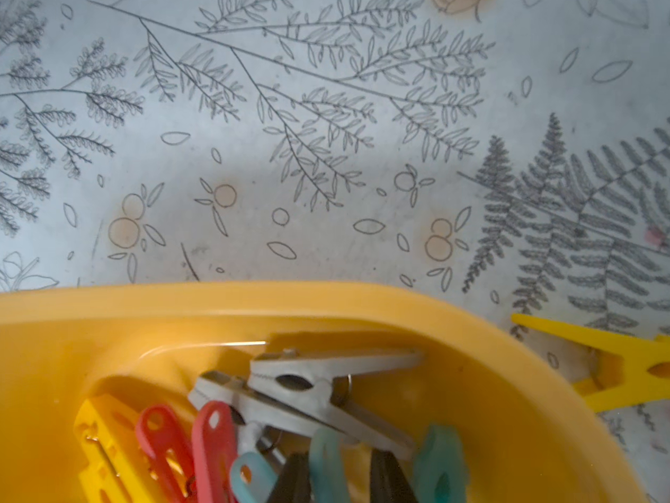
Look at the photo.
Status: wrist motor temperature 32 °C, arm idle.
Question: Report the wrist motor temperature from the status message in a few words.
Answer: 32 °C

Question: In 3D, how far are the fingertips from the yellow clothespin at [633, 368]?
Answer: 8.7 cm

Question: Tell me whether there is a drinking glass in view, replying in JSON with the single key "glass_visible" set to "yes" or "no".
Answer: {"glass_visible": "no"}

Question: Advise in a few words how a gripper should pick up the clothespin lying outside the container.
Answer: Grip it gently across its sides

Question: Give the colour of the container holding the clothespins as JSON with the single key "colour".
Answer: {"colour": "yellow"}

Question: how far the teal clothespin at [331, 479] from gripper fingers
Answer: 0.4 cm

